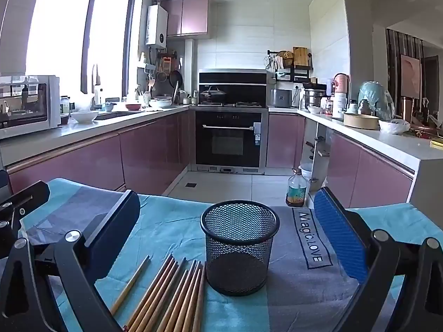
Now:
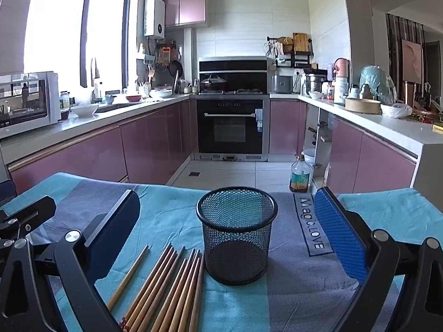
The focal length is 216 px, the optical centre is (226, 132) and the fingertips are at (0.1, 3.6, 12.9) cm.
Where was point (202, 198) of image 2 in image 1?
[206, 211]
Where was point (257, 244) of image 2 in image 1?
[258, 256]
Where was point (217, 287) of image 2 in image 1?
[218, 298]
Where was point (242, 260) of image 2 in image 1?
[244, 272]
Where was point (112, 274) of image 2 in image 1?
[112, 282]
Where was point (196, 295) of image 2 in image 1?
[198, 305]
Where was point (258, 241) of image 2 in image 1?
[260, 254]
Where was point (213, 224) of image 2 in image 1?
[216, 236]
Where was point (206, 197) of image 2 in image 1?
[210, 210]
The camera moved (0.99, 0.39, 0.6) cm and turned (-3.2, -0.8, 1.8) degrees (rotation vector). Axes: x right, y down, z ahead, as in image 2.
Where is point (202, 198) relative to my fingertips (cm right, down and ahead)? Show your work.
Match in image 1: (206, 211)
Lens distortion: too large to triangulate
Depth by eye ≈ 24.6 cm
Right of the camera ≈ -2.8 cm
Down from the camera ≈ 7.9 cm
From the fingertips = (right, down, depth) − fingertips = (-2.8, 7.9, 24.6) − (0.1, 3.6, 12.9) = (-2.9, 4.3, 11.7) cm
Between the fingers? no
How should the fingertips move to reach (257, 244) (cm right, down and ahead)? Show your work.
Match in image 1: (258, 256)
Lens distortion: too large to triangulate
Depth by eye ≈ 20.5 cm
Right of the camera ≈ 3.3 cm
Down from the camera ≈ 11.9 cm
From the fingertips = (right, down, depth) − fingertips = (3.3, 11.9, 20.5) − (0.1, 3.6, 12.9) = (3.2, 8.3, 7.6) cm
Between the fingers? no
